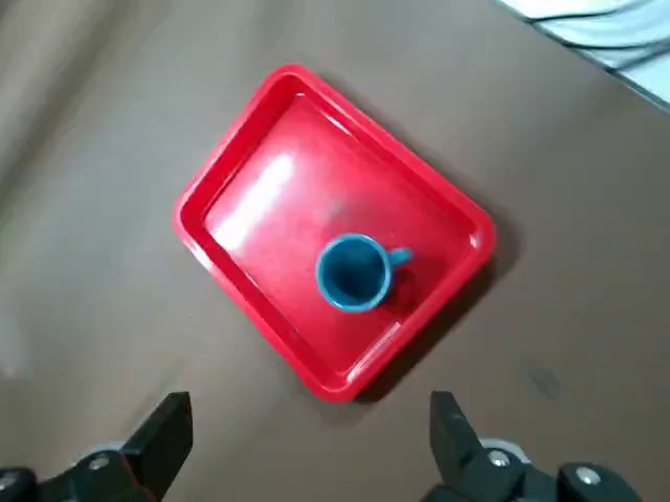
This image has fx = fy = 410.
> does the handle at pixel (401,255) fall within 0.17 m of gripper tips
No
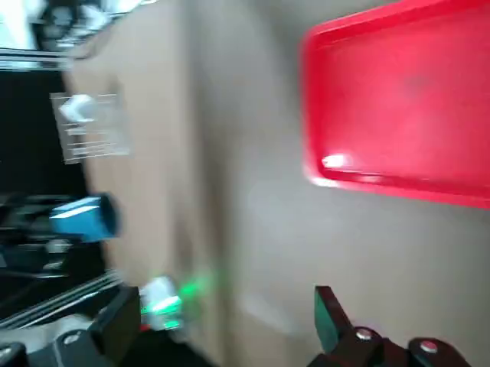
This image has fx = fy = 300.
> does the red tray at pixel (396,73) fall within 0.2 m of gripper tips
No
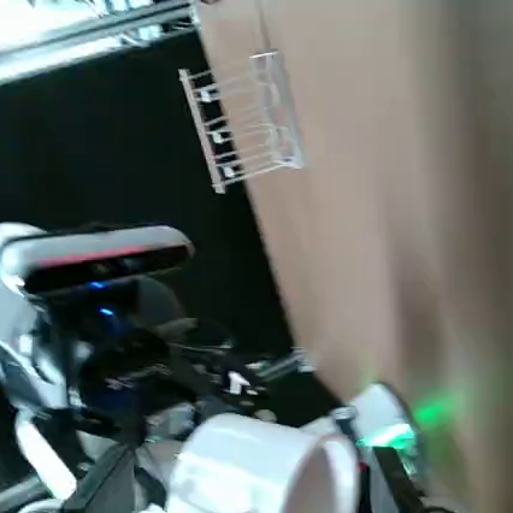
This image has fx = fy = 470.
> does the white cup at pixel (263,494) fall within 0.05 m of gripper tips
Yes
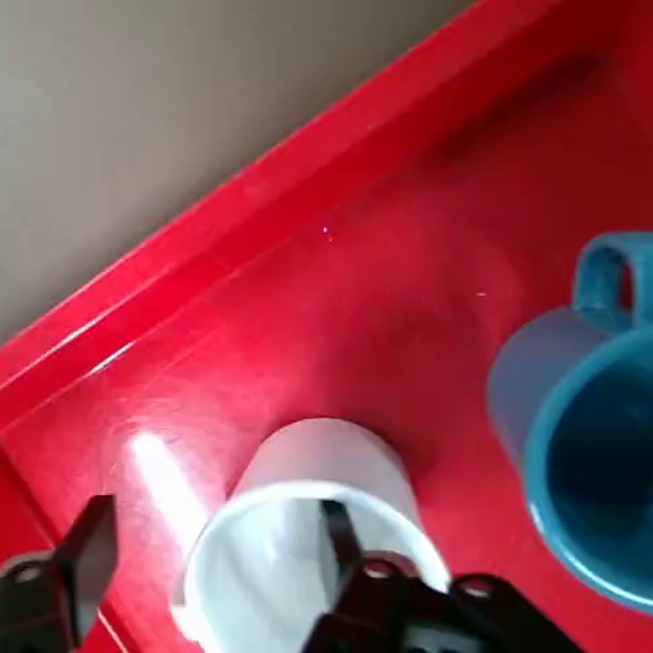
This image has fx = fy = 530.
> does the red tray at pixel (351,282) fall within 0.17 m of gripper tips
Yes
